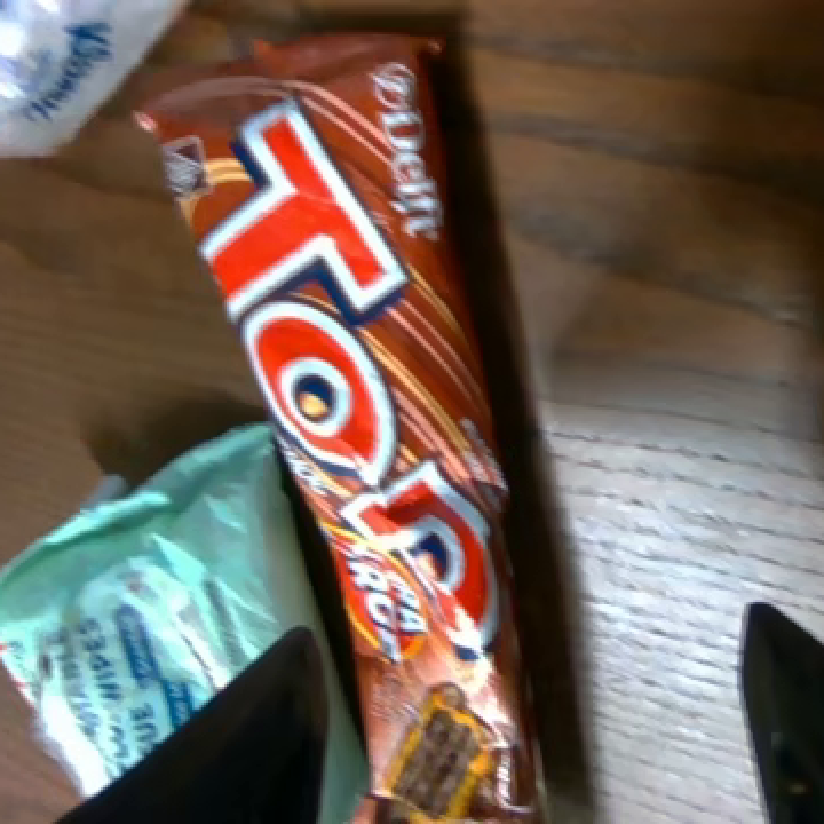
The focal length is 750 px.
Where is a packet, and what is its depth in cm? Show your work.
Location: (140, 605)
Opposite edges: (27, 701), (320, 616)
Span in pixels = √((320 − 27)² + (701 − 616)²) = 305 px
True span ≈ 5.8 cm
Depth = focal length × true span / span in pixels = 750 × 5.8 / 305 = 14.3 cm
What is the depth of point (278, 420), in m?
0.126
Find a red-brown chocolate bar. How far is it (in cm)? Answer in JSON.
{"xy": [298, 127], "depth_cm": 11.0}
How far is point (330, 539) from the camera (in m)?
0.133
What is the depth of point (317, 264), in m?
0.114
